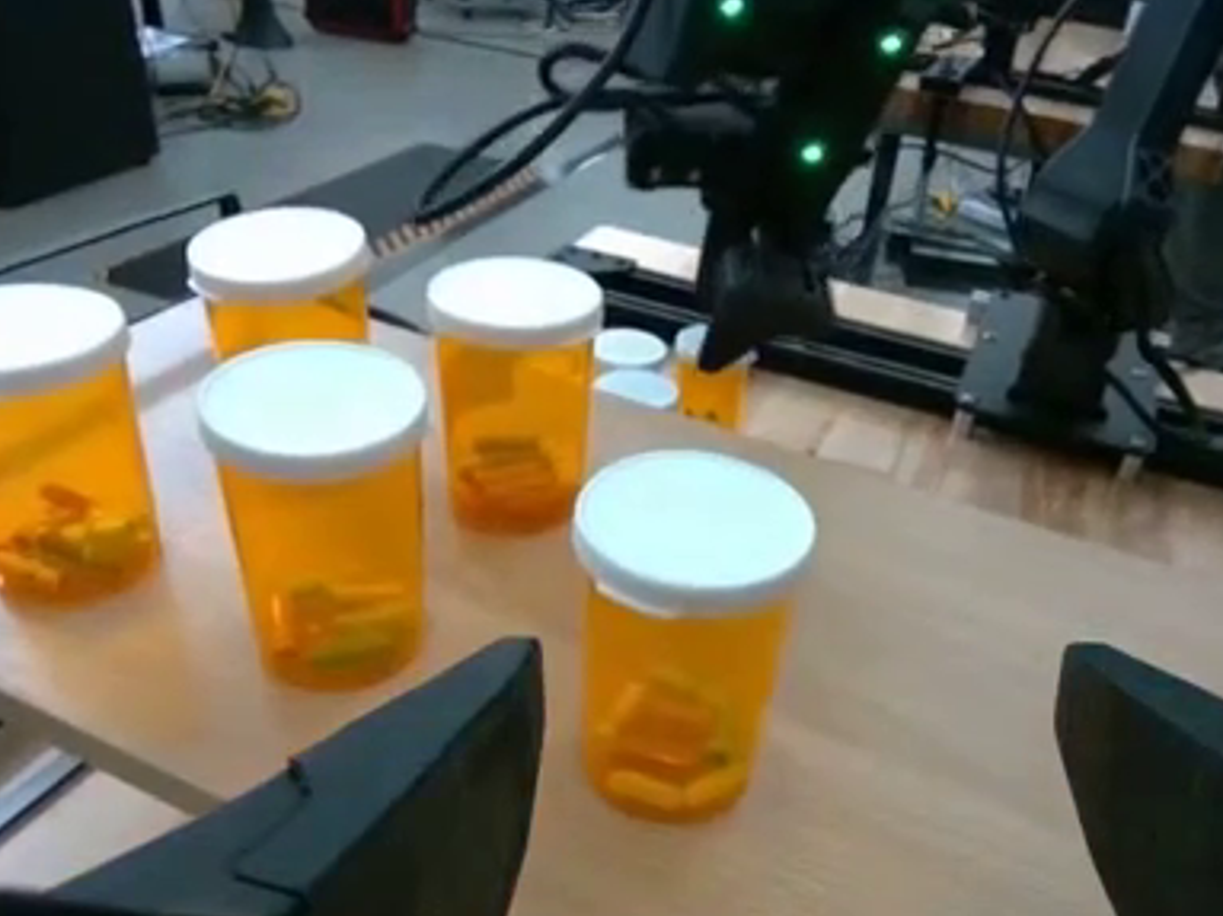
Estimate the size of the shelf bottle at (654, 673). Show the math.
True size: about 7.7 cm
Edges: (619, 808), (714, 450)
Size in the image = sqrt((714 - 619)^2 + (808 - 450)^2) = 370 px
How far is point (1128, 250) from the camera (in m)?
0.60
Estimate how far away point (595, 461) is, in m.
0.33
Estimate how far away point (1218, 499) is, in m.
0.64
